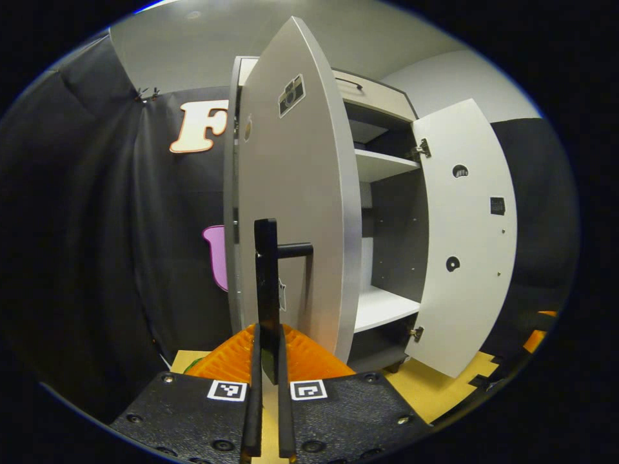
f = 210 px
For this image, is the hinges at (420, 149) less than 5in away from the camera? Write 1 for yes and 0 for no.
Answer: 0
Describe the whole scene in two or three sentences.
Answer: A cabinet stands with its doors open, showing white shelves inside. Dark fabric hangs around it, with large colourful letter shapes on the left. The black fingers of a gripper reach in from the bottom, close to one door's handle.
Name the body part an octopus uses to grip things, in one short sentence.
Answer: An octopus grips things with the suckers on its arms.
Please estimate how far the spot at pixel (433, 253) lies from the spot at pixel (131, 363). Reply in plain English.
Answer: I'd say 17.1in.
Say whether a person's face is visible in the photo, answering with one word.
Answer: No
need distance the spot at pixel (223, 316) to the hinges at (420, 149)
Reply in plain English.
Answer: About 14.5in.
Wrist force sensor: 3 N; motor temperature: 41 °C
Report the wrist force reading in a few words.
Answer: 3 N
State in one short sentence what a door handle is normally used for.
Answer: It is used to pull or push a door open or closed.
